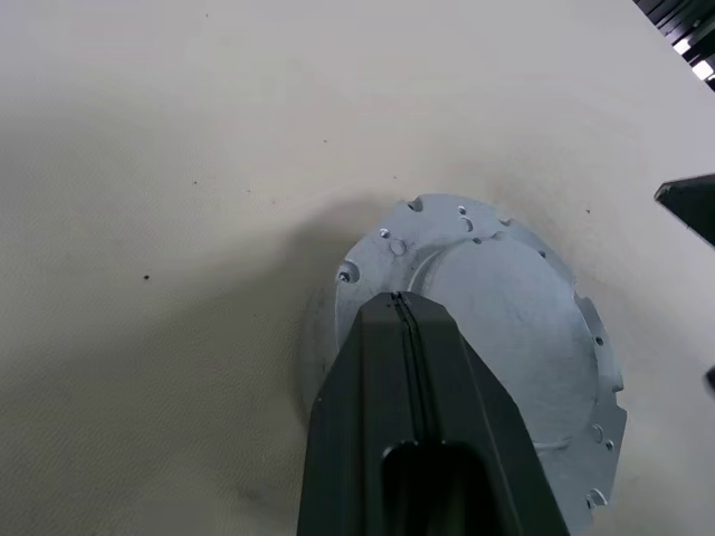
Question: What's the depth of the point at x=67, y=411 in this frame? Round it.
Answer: 4 inches

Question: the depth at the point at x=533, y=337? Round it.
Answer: 5 inches

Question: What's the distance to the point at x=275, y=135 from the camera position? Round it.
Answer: 6 inches

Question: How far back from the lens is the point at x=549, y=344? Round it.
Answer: 5 inches

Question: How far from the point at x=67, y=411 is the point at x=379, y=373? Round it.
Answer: 3 inches

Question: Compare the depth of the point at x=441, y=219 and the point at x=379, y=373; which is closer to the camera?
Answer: The point at x=379, y=373

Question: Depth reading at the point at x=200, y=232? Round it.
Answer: 5 inches

